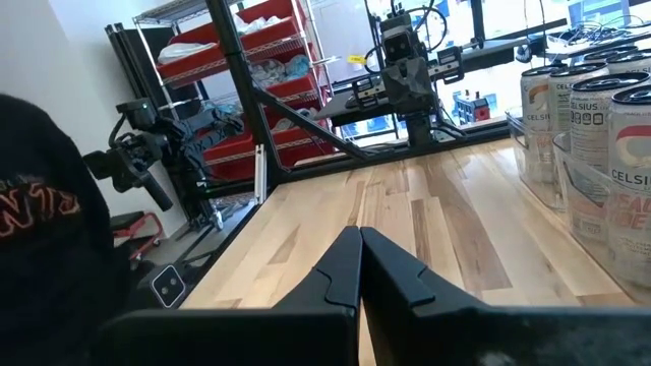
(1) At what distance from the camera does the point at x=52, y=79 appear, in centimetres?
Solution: 206.2
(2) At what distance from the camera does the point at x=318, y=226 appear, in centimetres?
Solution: 53.5
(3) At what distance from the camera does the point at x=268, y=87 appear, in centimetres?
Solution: 218.9
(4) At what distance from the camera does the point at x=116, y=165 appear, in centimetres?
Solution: 62.5
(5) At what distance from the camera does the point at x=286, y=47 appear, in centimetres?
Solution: 218.8
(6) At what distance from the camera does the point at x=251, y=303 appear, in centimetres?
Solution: 39.8
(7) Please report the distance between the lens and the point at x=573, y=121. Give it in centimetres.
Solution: 30.9
